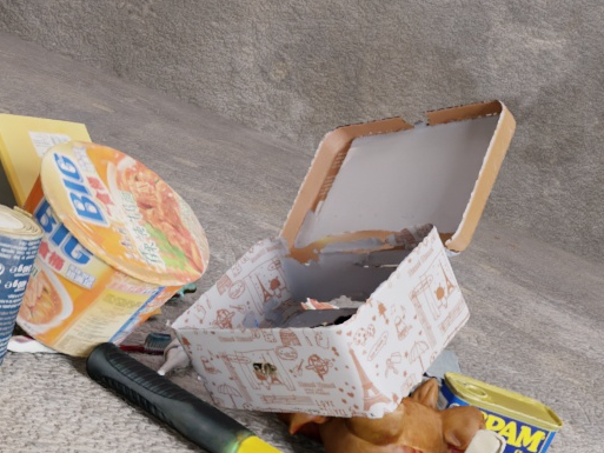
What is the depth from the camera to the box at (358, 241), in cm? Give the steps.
Edge pixels: (497, 100), (242, 410)
True size across the line of sight ≈ 30.1 cm
Apparent size = √((497 - 242)² + (410 - 100)²) = 401 px
Focal length ≈ 1080 px
Depth = focal length · true size / apparent size = 1080 · 30.1 / 401 = 81.1 cm
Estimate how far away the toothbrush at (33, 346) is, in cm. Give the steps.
Edge pixels: (8, 343), (170, 343)
True size across the line of sight ≈ 13.3 cm
Apparent size = 170 - 8 = 162 px
Depth = focal length · true size / apparent size = 1080 · 13.3 / 162 = 88.7 cm
